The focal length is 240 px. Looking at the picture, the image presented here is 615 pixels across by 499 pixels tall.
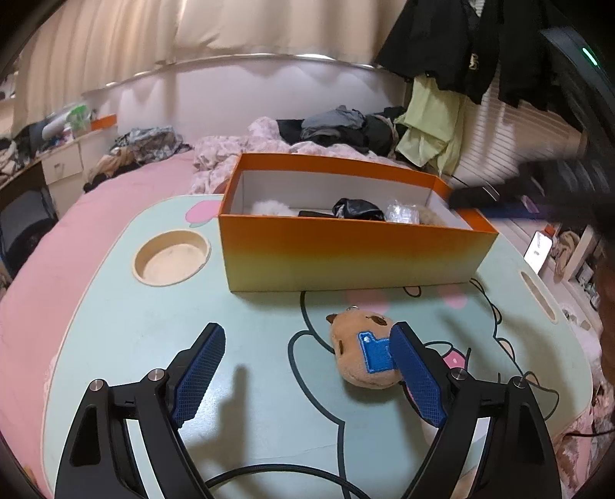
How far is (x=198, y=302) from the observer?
15.9 centimetres

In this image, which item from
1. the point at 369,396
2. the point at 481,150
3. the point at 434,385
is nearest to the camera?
the point at 434,385

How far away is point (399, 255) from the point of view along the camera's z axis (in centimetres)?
17.0

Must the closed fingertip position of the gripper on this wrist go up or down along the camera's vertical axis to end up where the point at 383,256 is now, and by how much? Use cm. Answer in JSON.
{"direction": "up", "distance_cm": 3.8}

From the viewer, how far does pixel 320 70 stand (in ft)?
3.325

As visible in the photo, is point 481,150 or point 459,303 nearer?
point 459,303

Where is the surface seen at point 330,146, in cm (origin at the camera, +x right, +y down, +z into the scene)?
(10.1, -50.5, 95.2)

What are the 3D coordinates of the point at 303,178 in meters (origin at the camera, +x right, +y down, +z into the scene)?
(-0.004, -0.091, 0.250)

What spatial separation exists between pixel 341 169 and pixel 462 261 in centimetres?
16.1

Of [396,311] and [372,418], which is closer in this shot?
[372,418]

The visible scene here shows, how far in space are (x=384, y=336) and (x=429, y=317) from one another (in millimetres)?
76

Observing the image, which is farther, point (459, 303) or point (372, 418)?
point (459, 303)

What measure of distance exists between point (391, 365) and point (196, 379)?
0.093 m

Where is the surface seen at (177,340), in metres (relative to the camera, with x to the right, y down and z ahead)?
(-0.086, 0.052, 0.132)

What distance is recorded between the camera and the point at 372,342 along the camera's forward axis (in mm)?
118

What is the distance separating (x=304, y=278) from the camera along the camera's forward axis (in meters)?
0.172

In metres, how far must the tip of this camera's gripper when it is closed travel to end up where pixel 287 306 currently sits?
0.041

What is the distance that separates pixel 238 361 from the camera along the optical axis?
0.428 ft

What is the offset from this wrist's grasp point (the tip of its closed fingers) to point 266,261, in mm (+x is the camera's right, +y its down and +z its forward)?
(-26, -34, 24)

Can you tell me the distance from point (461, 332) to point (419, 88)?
44.76 inches

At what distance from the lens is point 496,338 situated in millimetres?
159

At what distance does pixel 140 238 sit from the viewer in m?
0.204

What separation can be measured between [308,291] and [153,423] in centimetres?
14.6

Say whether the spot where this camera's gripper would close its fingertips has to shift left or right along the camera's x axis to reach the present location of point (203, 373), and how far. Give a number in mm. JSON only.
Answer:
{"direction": "left", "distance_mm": 42}

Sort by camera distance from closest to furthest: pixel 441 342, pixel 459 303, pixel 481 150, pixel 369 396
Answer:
pixel 369 396, pixel 441 342, pixel 459 303, pixel 481 150

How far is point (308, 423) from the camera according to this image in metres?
0.107
